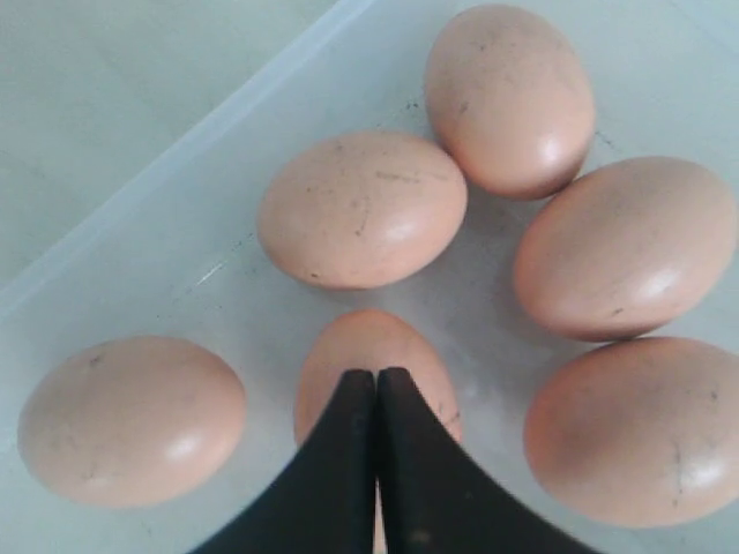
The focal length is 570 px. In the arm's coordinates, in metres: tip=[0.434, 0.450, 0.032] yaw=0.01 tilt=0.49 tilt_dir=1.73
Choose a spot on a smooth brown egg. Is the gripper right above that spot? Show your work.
Smooth brown egg: pixel (632, 433)
Where the gripper would land: (382, 389)
Error right in the image ≈ 0.055 m
Error up in the image ≈ -0.003 m
Image right, in the arm's axes = (cos(yaw), sin(yaw)) = (cos(0.01), sin(0.01)) = (1.000, 0.010)
Image up, in the arm's axes = (-sin(yaw), cos(yaw)) = (-0.010, 1.000)
Move = error right * image right + error up * image up = 0.055 * (1.000, 0.010) + (-0.003) * (-0.010, 1.000) = (0.055, -0.002) m
New position = tip + move = (0.434, 0.450) + (0.055, -0.002) = (0.489, 0.448) m
Length of the move = sqrt(0.055^2 + (-0.002)^2) = 0.055 m
Lined up (within 0.02 m)? 0.055 >= 0.02, so no
